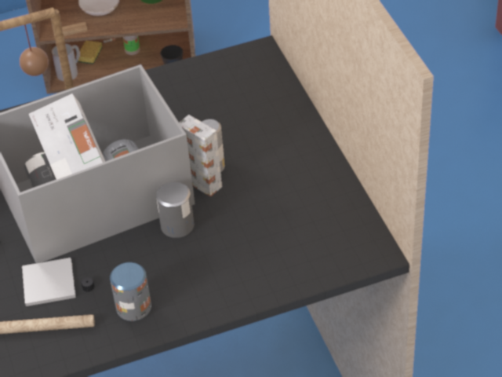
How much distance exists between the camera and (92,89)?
2.88 meters

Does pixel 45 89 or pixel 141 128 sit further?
pixel 45 89

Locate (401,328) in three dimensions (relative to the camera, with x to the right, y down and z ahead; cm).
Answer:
(34.7, 32.3, 294.0)

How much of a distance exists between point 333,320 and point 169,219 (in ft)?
3.00

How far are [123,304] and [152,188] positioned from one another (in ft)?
0.97

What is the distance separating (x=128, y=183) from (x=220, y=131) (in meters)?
0.26

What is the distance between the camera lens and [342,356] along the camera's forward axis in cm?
356.8

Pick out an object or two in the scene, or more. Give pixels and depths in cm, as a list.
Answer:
- tile [48, 282]: 274.4 cm
- box [66, 137]: 273.6 cm

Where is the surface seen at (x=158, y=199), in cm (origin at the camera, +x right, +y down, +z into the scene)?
(-20.0, 2.3, 276.0)

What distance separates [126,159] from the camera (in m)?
2.70

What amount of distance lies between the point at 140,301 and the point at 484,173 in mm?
1841

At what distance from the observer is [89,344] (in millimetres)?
2635

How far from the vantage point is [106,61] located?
462.2cm

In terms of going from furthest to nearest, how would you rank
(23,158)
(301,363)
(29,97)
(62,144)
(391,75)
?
(29,97), (301,363), (23,158), (62,144), (391,75)

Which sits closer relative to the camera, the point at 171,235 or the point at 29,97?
the point at 171,235

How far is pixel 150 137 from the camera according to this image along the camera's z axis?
3.04 meters

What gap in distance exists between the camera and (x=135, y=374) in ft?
12.07

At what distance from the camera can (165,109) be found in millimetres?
2808
